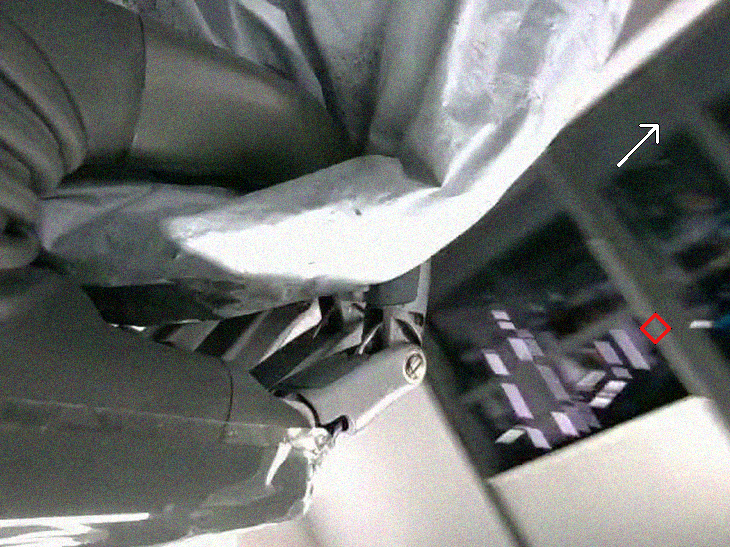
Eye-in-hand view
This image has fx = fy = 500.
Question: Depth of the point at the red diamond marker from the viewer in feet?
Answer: 7.5 ft

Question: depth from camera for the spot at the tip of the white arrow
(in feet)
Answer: 7.6 ft

